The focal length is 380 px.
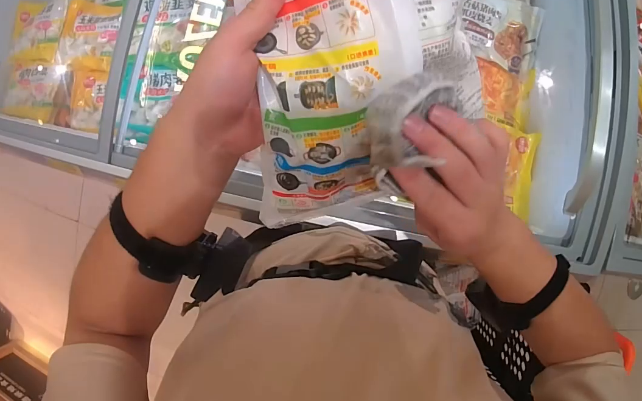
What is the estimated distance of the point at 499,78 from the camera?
779 millimetres

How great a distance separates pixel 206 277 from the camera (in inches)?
11.91

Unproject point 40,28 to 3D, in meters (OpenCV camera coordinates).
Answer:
(-0.730, -0.438, 0.699)

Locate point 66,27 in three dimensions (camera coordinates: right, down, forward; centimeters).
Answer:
(-65.0, -43.6, 72.2)

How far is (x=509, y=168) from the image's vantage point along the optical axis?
733 millimetres

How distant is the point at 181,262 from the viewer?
28.1 cm

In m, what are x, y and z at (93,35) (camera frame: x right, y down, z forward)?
(-0.567, -0.408, 0.747)

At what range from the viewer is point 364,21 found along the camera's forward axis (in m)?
0.196

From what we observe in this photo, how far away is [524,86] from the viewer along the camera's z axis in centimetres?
77.2

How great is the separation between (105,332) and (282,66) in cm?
25.6

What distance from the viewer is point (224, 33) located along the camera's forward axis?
21.4cm

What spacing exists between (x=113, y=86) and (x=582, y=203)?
773mm

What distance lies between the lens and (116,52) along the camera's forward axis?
490 millimetres

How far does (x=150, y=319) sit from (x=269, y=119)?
0.672 feet

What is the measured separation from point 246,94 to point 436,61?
12.7 centimetres

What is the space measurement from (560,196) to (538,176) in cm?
10.9

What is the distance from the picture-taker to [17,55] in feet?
2.286
